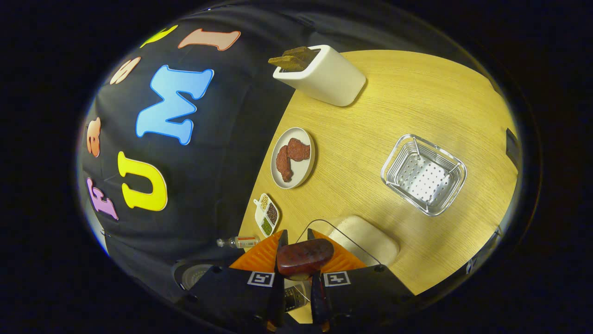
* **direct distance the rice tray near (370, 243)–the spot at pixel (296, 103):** 0.54 meters
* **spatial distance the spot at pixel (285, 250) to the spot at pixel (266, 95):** 0.66 meters
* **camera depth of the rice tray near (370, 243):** 0.22 meters
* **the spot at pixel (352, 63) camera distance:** 0.32 meters
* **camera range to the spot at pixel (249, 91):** 0.52 meters
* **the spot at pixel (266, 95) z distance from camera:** 0.56 meters
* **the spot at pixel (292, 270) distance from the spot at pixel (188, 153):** 0.65 meters
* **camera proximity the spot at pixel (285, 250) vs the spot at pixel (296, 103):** The spot at pixel (285, 250)
